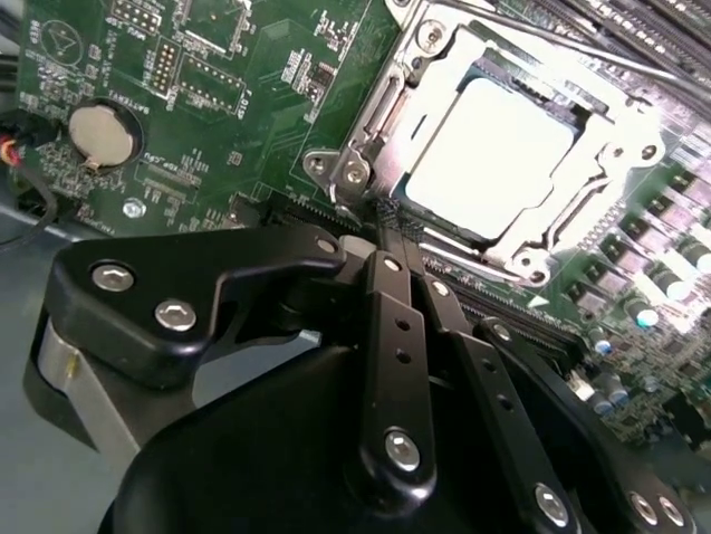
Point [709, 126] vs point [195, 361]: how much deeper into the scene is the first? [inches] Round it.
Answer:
3 inches
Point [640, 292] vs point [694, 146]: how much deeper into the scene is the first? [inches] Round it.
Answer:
1 inch
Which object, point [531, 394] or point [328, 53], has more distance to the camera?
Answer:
point [328, 53]
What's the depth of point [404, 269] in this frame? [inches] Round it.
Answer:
5 inches
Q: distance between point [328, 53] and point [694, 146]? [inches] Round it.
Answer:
5 inches
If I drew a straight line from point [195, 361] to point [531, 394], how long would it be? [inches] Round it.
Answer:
3 inches
